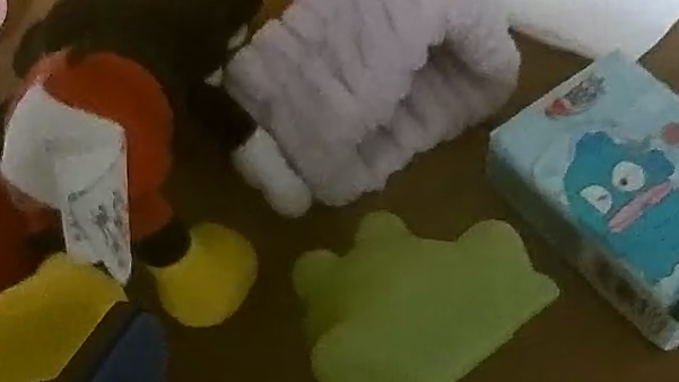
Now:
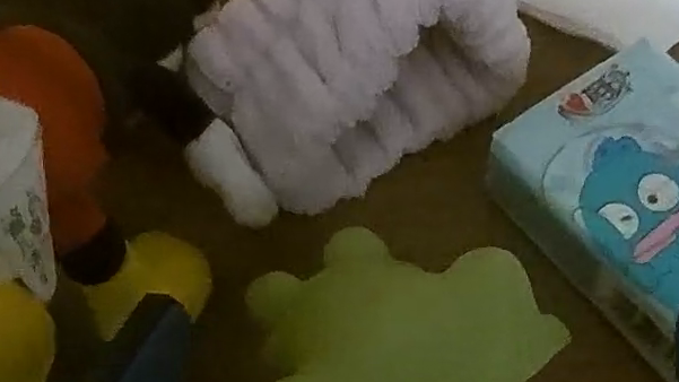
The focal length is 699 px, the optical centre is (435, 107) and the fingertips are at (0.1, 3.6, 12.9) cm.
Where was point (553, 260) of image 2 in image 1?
[543, 235]
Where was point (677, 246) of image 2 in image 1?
[644, 219]
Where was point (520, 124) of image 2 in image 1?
[513, 125]
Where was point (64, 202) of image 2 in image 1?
[141, 200]
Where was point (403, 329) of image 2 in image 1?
[425, 286]
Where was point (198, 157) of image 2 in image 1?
[244, 160]
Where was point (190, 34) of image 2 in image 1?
[228, 54]
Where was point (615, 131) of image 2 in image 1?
[591, 127]
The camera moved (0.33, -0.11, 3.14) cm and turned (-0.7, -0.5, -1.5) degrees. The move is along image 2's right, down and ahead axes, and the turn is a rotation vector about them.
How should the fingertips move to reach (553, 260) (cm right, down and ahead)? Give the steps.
Match in image 1: (543, 235)
Lens distortion: small
With the camera's turn undone = (543, 235) rotated by (0.7, 0.5, 1.5) degrees = (546, 229)
Shift in y = 229 − 260 = -31 px
Pixels from centre = 229 − 107 = 122 px
Depth = (focal length × move down − pixels from centre × move ahead) / shift = (699 × (-0.11) − 122 × 3.14) / (-31) = (-76.89 − 383.08) / (-31) = -459.97 / (-31) = 14.8 cm
Right of the camera = (x − centre x) × depth / focal length = (553 − 435) × 14.8 / 699 = 2.5 cm
Down from the camera = (y − centre y) × depth / focal length = (260 − 107) × 14.8 / 699 = 3.2 cm
From the fingertips = (right, down, depth) − fingertips = (2.5, 3.2, 14.8) − (0.1, 3.6, 12.9) = (2.4, -0.4, 1.9) cm
Would the fingertips close on that exact spot? no
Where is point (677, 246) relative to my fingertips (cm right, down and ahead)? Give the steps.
Match in image 1: (644, 219)
Lens distortion: too large to triangulate
Depth by eye ≈ 12.7 cm
Right of the camera ≈ 4.7 cm
Down from the camera ≈ 2.7 cm
From the fingertips = (right, down, depth) − fingertips = (4.7, 2.7, 12.7) − (0.1, 3.6, 12.9) = (4.6, -0.9, -0.2) cm
Would the fingertips close on that exact spot? maybe
